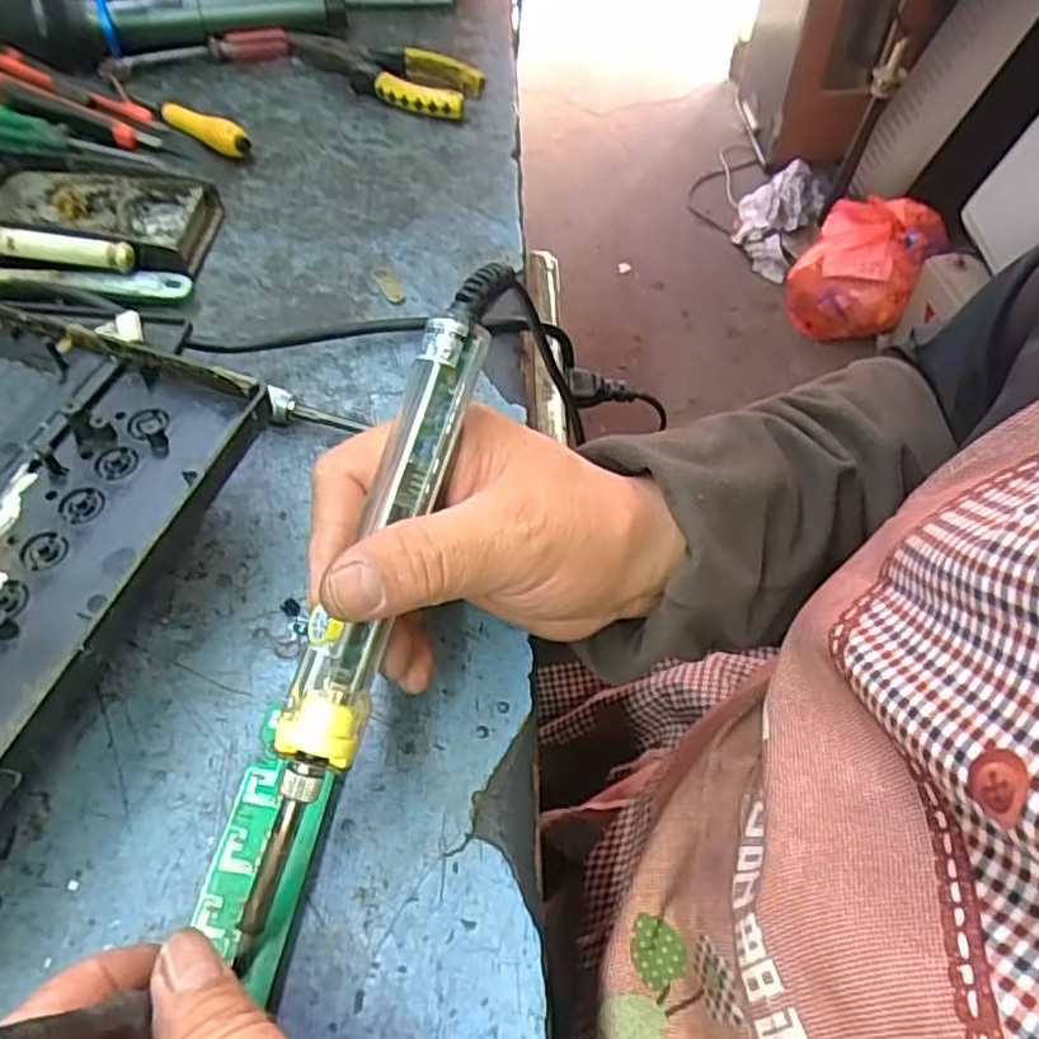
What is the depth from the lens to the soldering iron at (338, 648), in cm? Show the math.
Opposite edges: (472, 273), (235, 974)
Actual size across the view ≈ 23.1 cm
Apparent size = √((472 − 235)² + (974 − 273)²) = 740 px
Focal length ≈ 790 px
Depth = focal length × actual size ÷ apparent size = 790 × 23.1 ÷ 740 = 24.7 cm
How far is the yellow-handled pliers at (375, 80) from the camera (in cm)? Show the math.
Opposite edges: (289, 48), (482, 89)
Actual size across the view ≈ 14.1 cm
Apparent size = √((482 − 289)² + (89 − 48)²) = 197 px
Depth = focal length × actual size ÷ apparent size = 790 × 14.1 ÷ 197 = 56.5 cm
